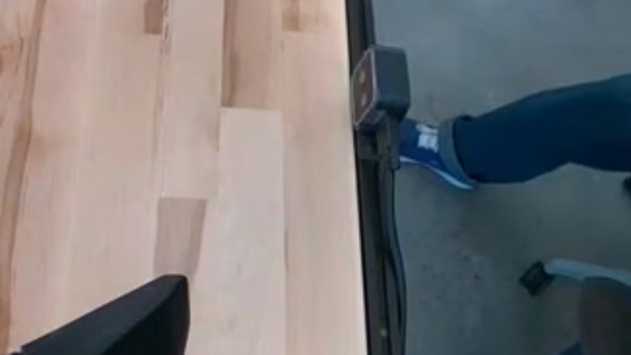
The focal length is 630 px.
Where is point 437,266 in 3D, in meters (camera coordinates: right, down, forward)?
(0.259, 0.189, 1.315)

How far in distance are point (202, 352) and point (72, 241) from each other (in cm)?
10.6

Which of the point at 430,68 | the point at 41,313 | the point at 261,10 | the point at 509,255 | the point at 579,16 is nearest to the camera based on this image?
the point at 41,313

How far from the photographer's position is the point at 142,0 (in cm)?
47.1

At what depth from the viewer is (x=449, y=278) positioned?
51.58 inches

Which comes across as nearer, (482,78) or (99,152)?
(99,152)

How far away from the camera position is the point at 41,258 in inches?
15.07

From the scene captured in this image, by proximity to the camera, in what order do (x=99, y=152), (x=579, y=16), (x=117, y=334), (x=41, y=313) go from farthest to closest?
(x=579, y=16) > (x=99, y=152) > (x=41, y=313) > (x=117, y=334)

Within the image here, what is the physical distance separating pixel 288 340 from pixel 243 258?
59 mm

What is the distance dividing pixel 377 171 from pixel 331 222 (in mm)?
49

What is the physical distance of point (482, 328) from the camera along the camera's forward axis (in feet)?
4.185

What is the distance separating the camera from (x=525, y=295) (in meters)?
1.324

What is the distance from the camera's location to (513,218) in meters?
1.396

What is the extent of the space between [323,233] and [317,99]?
10.4 cm

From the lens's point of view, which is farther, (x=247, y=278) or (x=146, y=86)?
(x=146, y=86)

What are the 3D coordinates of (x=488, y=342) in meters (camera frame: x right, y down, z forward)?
(0.355, 0.338, 1.266)

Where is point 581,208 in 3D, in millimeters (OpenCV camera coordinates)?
(619, 72, 1437)

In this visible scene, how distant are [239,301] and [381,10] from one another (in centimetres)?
127.9

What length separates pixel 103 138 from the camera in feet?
1.384

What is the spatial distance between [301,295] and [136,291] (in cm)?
31.1

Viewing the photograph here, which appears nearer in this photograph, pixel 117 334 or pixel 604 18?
pixel 117 334

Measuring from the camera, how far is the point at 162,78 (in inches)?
17.61

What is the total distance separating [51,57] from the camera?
0.439 metres
